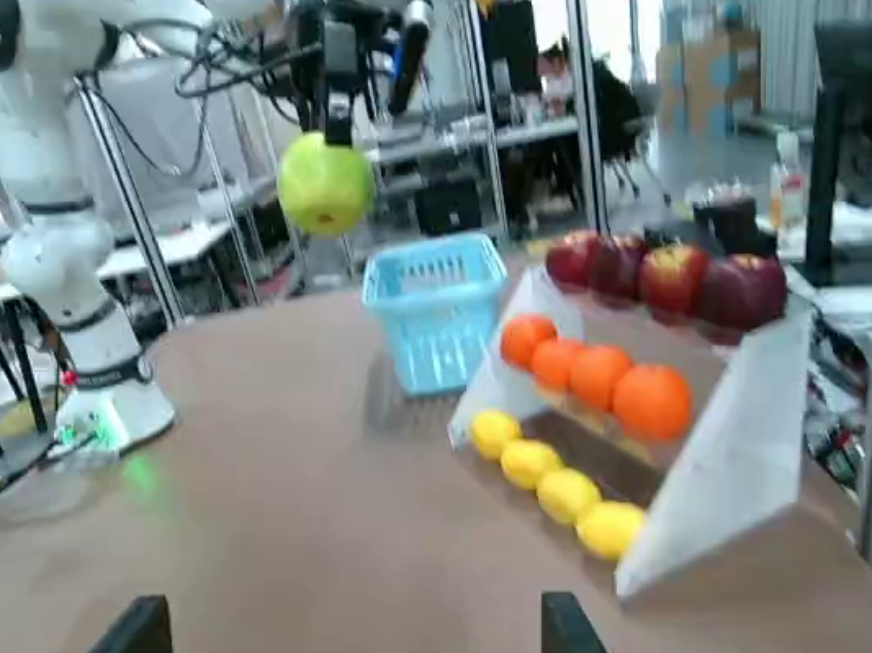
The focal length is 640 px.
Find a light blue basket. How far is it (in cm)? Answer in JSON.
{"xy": [444, 346], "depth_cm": 100.7}
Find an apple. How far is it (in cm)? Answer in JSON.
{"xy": [673, 269], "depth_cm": 62.2}
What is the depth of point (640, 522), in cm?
62.1
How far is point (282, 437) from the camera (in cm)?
102.1
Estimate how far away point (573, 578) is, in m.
0.628
